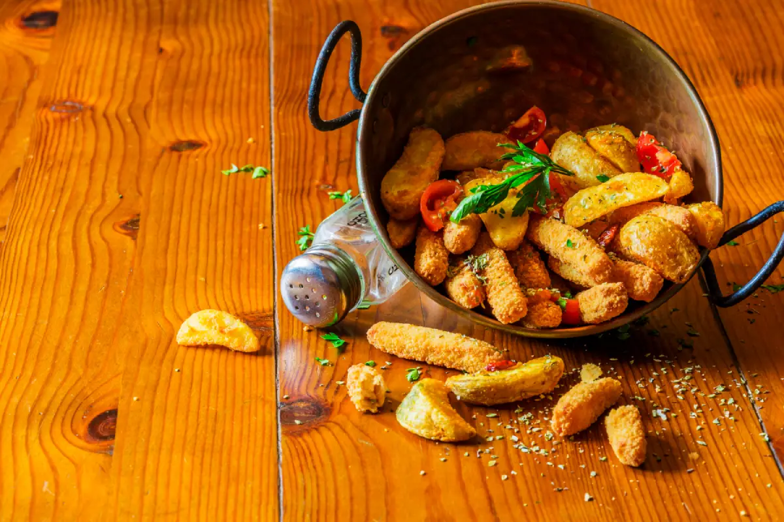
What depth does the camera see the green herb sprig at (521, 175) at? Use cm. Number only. 77.3
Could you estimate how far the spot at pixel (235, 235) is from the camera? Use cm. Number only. 88.7
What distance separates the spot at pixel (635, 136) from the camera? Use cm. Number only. 85.2
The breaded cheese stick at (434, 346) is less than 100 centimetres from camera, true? Yep.
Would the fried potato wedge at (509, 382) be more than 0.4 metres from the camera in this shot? Yep.
